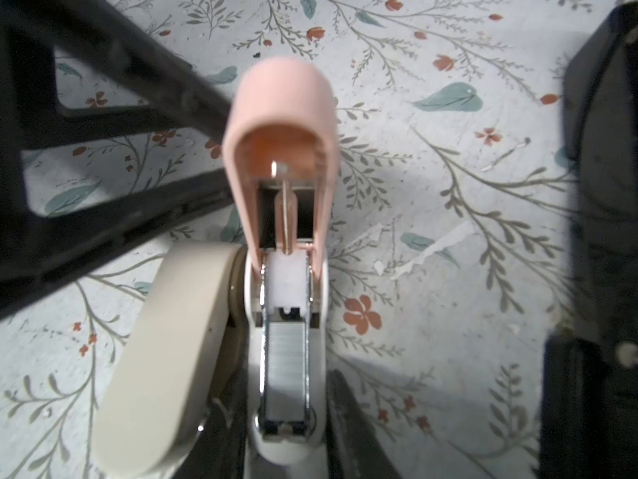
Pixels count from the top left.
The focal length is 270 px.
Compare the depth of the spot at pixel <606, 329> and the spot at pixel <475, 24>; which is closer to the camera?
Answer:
spot at pixel <606, 329>
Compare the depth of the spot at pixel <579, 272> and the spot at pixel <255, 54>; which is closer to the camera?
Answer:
spot at pixel <579, 272>
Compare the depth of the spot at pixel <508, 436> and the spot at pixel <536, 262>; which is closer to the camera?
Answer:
spot at pixel <508, 436>
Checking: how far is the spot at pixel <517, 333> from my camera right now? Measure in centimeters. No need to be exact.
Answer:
11
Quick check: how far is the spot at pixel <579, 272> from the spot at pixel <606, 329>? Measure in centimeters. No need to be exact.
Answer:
3
